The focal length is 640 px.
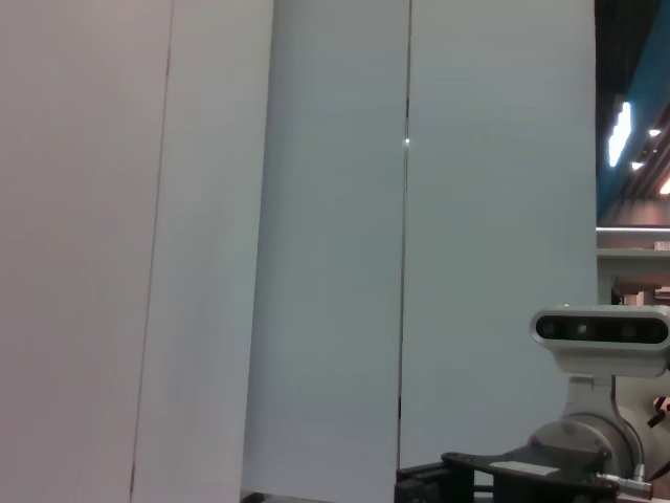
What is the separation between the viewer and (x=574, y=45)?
4.191ft

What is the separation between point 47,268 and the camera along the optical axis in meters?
0.759

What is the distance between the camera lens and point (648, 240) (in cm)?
410.4

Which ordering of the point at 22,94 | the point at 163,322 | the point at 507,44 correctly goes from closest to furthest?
1. the point at 22,94
2. the point at 163,322
3. the point at 507,44

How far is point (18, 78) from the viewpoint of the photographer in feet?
2.314

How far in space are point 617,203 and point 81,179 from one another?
443.8 cm

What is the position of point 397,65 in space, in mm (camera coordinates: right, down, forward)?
(145, -397, 1346)

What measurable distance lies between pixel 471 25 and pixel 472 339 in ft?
2.101

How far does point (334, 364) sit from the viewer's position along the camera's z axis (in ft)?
4.291

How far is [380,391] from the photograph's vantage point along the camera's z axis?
4.205ft

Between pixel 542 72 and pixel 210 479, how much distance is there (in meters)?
1.003

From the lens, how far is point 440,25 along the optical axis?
1.336 m

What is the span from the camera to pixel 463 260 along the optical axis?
1.277 metres

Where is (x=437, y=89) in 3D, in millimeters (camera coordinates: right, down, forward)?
(225, -341, 1323)

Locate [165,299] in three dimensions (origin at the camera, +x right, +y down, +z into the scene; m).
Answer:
(-0.253, 0.070, 1.000)

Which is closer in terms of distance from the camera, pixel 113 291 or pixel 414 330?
pixel 113 291

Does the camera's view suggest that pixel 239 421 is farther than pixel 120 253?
Yes

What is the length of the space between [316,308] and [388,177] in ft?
1.022

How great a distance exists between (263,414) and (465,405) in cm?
41.1

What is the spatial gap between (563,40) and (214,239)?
2.607 ft

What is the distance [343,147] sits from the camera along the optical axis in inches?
53.21

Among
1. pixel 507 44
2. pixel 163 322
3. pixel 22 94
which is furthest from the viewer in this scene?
pixel 507 44

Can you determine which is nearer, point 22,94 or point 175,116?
point 22,94
